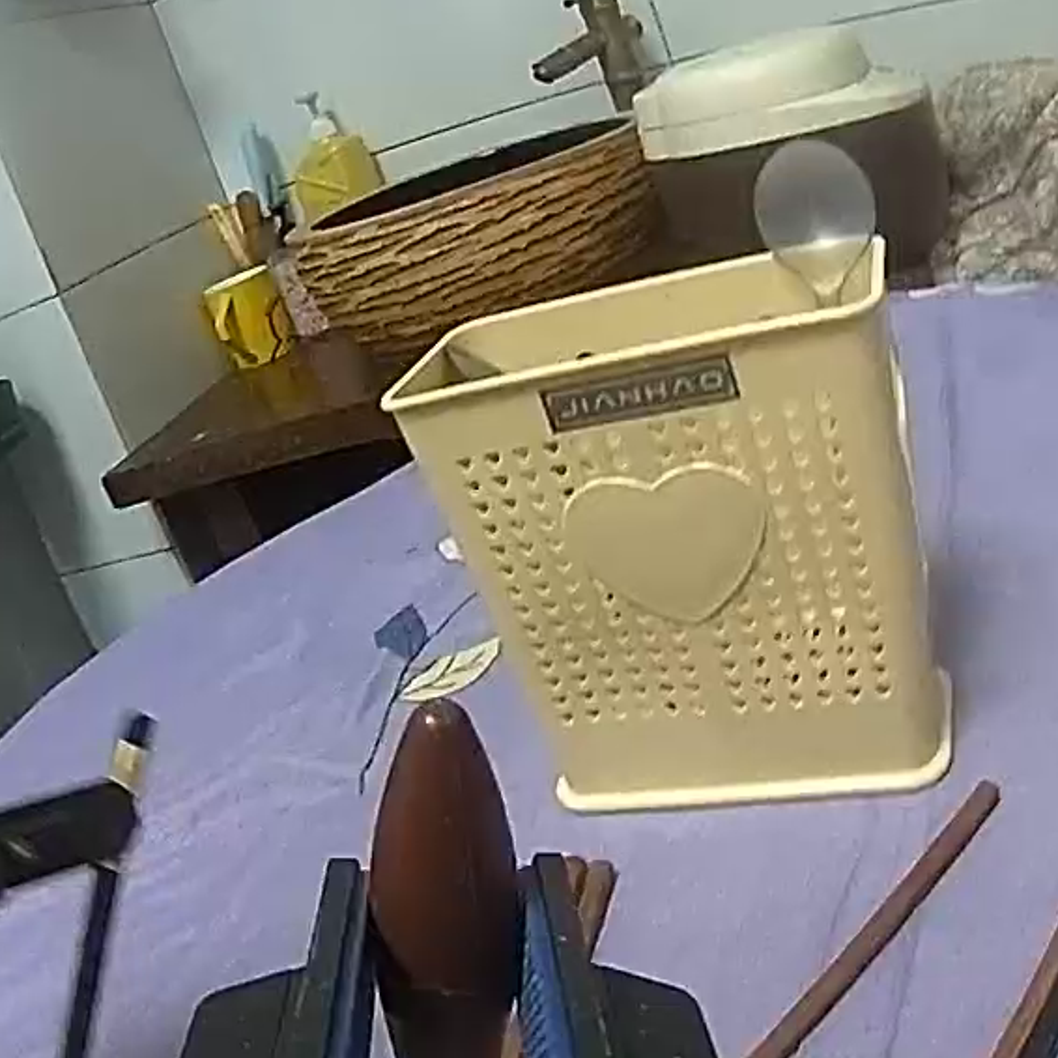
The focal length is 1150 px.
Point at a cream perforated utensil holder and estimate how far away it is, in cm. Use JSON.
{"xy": [664, 477], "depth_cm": 30.1}
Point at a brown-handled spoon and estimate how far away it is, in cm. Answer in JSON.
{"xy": [445, 898], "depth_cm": 10.9}
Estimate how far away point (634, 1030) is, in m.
0.091
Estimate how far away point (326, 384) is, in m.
1.091
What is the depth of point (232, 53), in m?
1.302
